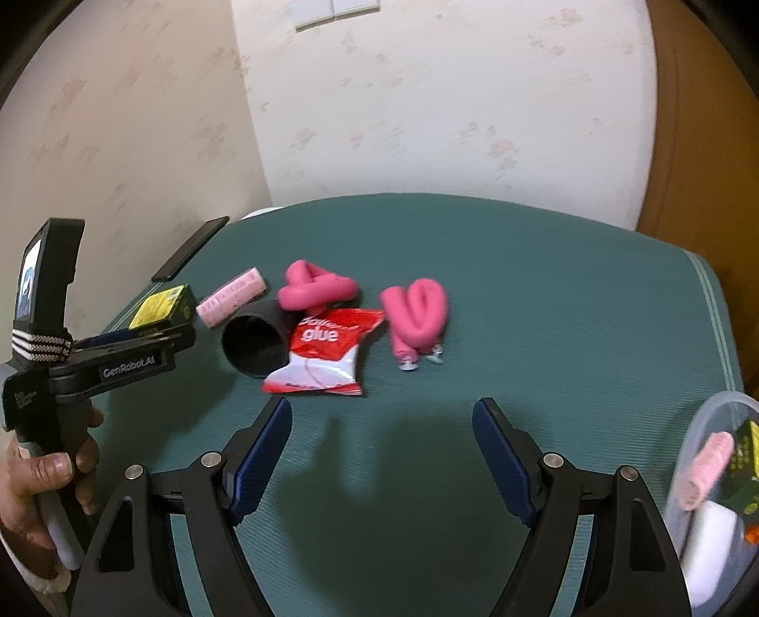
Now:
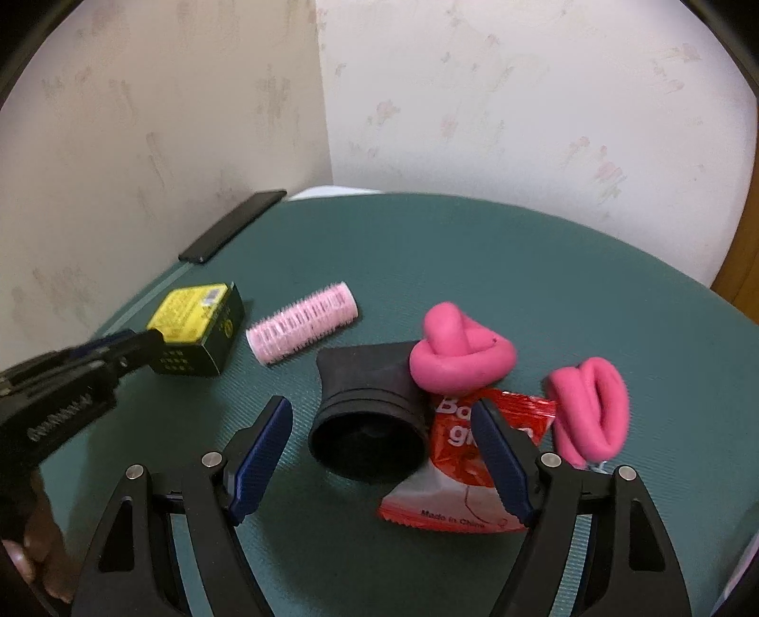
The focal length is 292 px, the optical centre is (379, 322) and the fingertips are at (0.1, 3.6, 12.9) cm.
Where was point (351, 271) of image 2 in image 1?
[268, 263]
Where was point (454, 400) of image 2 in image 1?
[309, 317]
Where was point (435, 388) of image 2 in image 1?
[291, 307]
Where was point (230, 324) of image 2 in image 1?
[187, 309]
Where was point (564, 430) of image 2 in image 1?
[392, 329]
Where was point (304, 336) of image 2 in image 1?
[231, 303]
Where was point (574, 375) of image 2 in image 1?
[395, 291]
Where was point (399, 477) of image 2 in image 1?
[275, 368]
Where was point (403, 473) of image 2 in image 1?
[278, 366]
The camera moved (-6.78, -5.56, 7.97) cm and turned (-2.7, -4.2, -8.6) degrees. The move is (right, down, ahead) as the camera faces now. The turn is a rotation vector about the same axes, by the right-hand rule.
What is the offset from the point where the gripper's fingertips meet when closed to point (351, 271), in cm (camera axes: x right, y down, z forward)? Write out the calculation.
In image 1: (268, 263)
Lens distortion: too large to triangulate
Depth ≈ 22.3 cm
Right of the camera = (x − centre x) × depth / focal length = (351 − 379) × 22.3 / 292 = -2.1 cm
Down from the camera = (y − centre y) × depth / focal length = (271 − 322) × 22.3 / 292 = -3.9 cm
From the fingertips = (right, down, depth) − fingertips = (-2.1, -3.9, 22.3) − (0.1, 3.6, 12.9) = (-2.2, -7.5, 9.4) cm
Between the fingers? no
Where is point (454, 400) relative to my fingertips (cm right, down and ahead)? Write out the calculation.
In image 1: (309, 317)
Lens distortion: small
With the camera's turn undone = (309, 317) rotated by (2.7, 4.2, 8.6) degrees = (334, 295)
Parallax in x = 334 − 454 = -120 px
Pixels from centre = 334 − 379 = -45 px
Depth = (focal length × move right − pixels from centre × move ahead) / parallax = (292 × (-6.78) − (-45) × 7.97) / (-120) = (-1979.76 − (-358.65)) / (-120) = -1621.11 / (-120) = 13.5 cm
Right of the camera ≈ 3.6 cm
Down from the camera ≈ 3.8 cm
From the fingertips = (right, down, depth) − fingertips = (3.6, 3.8, 13.5) − (0.1, 3.6, 12.9) = (3.5, 0.2, 0.6) cm
Between the fingers? maybe
